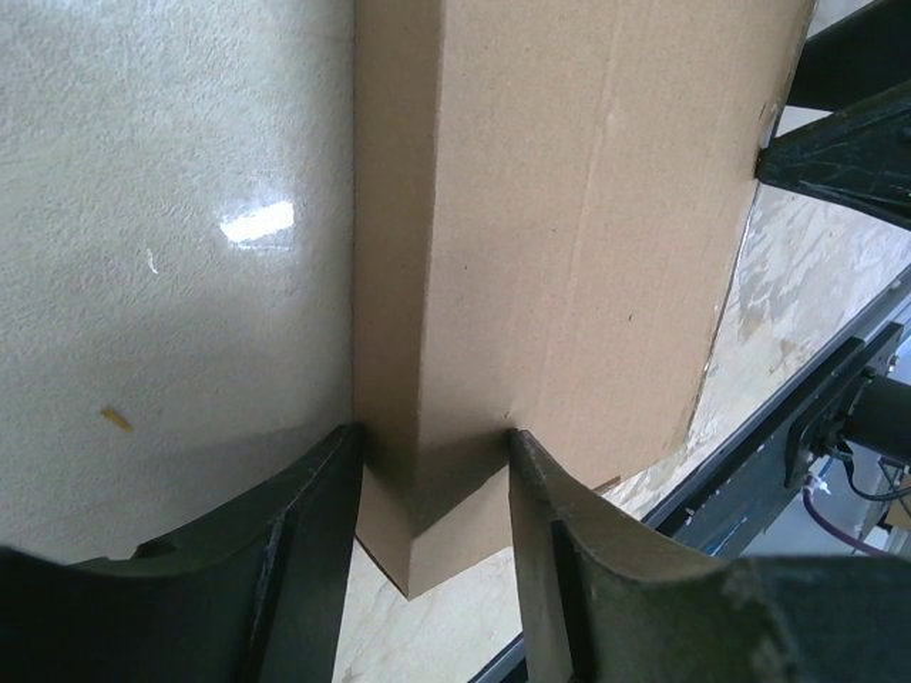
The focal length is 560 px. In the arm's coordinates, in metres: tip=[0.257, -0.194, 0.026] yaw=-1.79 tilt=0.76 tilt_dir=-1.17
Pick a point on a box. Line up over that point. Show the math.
Box: pixel (555, 185)
Where the gripper would land: (433, 437)
Error right in the picture ≈ 0.022 m
Error up in the picture ≈ 0.065 m
Picture right, in the arm's axes = (cos(yaw), sin(yaw)) = (cos(-1.79), sin(-1.79)) = (-0.217, -0.976)
Picture up, in the arm's axes = (-sin(yaw), cos(yaw)) = (0.976, -0.217)
Move = error right × picture right + error up × picture up = 0.022 × (-0.217, -0.976) + 0.065 × (0.976, -0.217) = (0.059, -0.036) m
Target = tip + move = (0.257, -0.194) + (0.059, -0.036) = (0.316, -0.230) m
Distance to move = √(0.059² + (-0.036)²) = 0.069 m
Lined up already (within 0.02 m)? 0.069 ≥ 0.02, so no
